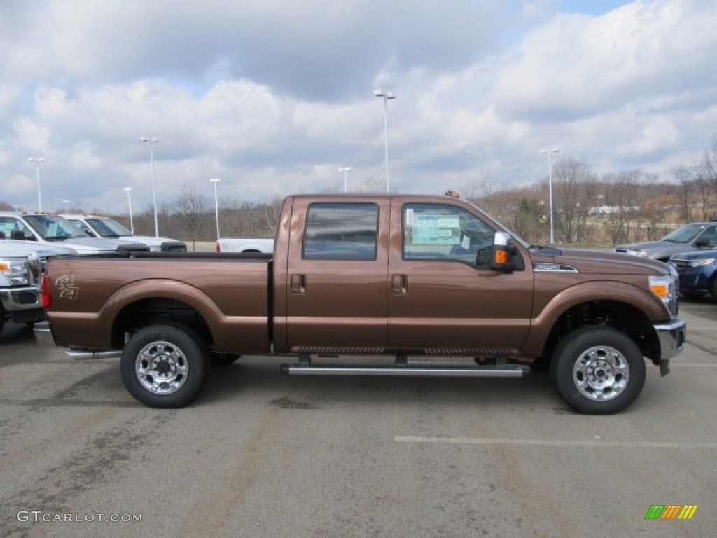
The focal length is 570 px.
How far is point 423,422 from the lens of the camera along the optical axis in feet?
16.3

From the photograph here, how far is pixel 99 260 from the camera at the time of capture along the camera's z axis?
5.34 meters

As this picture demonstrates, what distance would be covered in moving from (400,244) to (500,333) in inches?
46.2

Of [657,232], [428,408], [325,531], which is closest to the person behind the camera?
[325,531]

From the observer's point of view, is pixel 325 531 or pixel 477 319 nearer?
pixel 325 531

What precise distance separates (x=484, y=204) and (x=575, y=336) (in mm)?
36568

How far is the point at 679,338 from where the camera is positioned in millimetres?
5047

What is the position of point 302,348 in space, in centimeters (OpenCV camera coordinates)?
(-51, 72, 521)

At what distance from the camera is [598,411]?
504cm

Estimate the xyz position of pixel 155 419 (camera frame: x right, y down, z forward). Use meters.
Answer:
(-1.80, 1.33, 5.05)

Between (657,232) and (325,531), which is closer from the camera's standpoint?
(325,531)

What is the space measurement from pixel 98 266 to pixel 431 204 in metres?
3.11

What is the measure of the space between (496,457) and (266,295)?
7.71 feet

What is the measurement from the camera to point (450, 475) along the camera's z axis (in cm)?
394

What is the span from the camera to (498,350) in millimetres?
5102

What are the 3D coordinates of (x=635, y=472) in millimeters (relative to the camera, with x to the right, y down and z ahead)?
(1909, 1402, 3947)

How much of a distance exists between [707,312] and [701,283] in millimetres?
746

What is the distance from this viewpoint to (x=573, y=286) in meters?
4.95

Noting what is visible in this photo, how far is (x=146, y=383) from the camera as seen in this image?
17.3ft

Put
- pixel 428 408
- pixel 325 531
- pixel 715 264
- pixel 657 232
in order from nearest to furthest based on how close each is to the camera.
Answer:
pixel 325 531, pixel 428 408, pixel 715 264, pixel 657 232

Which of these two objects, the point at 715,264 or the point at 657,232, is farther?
the point at 657,232

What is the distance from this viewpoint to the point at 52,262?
17.5ft

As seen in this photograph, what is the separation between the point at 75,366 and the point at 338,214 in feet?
13.7
